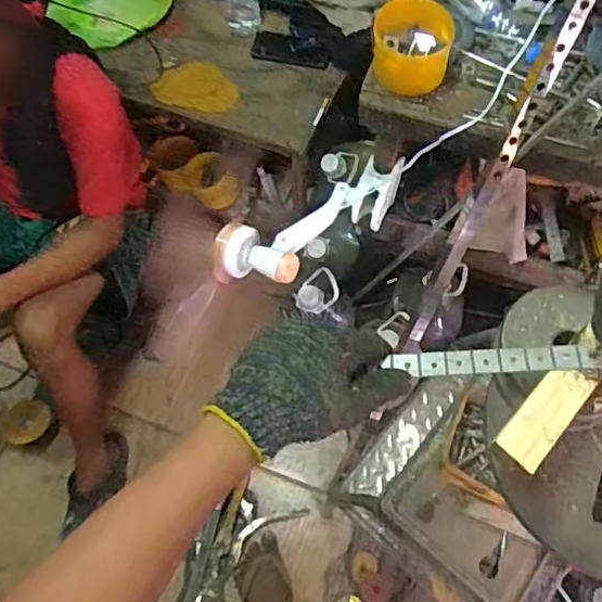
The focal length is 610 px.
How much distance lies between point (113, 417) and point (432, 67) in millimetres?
1058

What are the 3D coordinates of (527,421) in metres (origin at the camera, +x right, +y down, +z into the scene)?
(0.181, 0.095, 0.470)

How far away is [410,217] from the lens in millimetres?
1149

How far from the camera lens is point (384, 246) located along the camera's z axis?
4.230ft

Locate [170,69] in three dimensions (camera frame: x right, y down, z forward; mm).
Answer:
(-262, -479, 1265)

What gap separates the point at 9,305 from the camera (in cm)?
109.3

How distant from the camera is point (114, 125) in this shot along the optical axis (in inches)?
44.19

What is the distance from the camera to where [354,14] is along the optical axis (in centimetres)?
122.3

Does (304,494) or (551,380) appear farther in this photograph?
(304,494)

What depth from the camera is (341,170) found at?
4.135 feet

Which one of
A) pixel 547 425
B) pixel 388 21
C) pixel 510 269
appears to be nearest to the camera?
pixel 547 425

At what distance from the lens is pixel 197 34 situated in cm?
132.8

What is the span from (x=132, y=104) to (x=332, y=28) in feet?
1.62

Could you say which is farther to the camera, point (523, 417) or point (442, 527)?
point (442, 527)

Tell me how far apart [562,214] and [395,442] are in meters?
0.53

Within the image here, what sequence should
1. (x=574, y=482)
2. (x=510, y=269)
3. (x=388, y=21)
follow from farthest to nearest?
1. (x=510, y=269)
2. (x=388, y=21)
3. (x=574, y=482)

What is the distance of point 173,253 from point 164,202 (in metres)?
0.12

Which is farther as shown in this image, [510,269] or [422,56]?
[510,269]

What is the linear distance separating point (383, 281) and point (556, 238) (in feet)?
1.24

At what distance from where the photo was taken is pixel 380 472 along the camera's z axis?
3.782 feet

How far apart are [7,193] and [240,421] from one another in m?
1.04

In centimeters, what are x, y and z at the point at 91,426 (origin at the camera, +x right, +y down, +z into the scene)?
(-42.7, 25.7, 136.9)

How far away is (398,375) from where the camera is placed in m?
1.22
